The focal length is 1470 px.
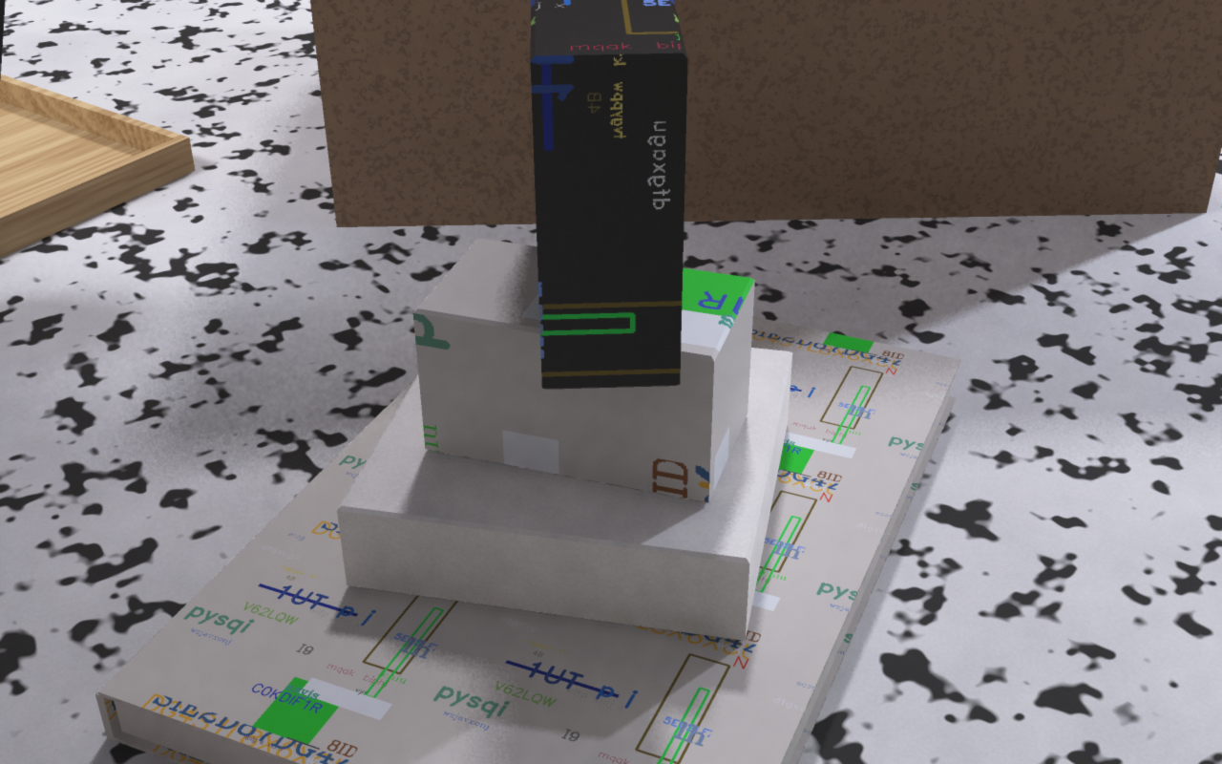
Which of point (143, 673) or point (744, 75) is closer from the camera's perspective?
point (143, 673)

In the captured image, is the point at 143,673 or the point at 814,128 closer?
the point at 143,673

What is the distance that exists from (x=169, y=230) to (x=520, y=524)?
0.816 ft

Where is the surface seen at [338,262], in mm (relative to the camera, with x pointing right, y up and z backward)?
(-89, 39, -482)

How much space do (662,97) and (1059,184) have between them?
0.950 feet

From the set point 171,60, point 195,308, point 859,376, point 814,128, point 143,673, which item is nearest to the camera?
point 143,673

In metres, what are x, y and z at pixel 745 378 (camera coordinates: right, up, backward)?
(0.030, 0.001, -0.330)

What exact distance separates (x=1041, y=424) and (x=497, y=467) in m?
0.162

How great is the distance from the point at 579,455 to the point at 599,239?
66 mm

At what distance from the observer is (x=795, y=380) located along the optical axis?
39.5cm

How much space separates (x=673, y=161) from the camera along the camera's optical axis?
0.846 feet

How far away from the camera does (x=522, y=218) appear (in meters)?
0.503

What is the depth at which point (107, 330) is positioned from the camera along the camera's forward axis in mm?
446

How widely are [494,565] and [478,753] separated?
0.142ft

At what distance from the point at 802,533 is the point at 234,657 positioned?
5.09 inches

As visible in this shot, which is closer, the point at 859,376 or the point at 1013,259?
the point at 859,376

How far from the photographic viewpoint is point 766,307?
0.456 meters

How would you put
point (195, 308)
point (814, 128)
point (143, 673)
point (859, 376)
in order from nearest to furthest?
point (143, 673), point (859, 376), point (195, 308), point (814, 128)

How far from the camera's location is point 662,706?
0.294 meters

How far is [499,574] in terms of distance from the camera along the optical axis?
31.3cm

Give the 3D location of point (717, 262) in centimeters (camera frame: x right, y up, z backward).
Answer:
(3.5, 3.9, -48.1)

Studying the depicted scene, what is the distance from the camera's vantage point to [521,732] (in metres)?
0.288

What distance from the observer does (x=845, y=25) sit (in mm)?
470
